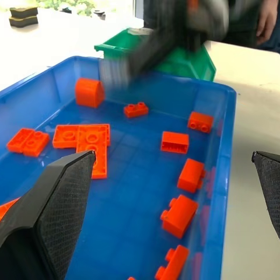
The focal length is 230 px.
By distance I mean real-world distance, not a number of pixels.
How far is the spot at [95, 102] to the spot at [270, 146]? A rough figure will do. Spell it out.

twenty-four centimetres

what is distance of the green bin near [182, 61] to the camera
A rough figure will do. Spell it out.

twenty-nine centimetres

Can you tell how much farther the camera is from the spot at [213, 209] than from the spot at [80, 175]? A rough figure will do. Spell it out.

six centimetres

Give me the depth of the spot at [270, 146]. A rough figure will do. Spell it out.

twenty-nine centimetres

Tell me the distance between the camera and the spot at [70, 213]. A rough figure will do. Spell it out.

eight centimetres

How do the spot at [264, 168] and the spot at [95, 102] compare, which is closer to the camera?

the spot at [264, 168]

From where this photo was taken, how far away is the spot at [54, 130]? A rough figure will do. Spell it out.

twenty-eight centimetres

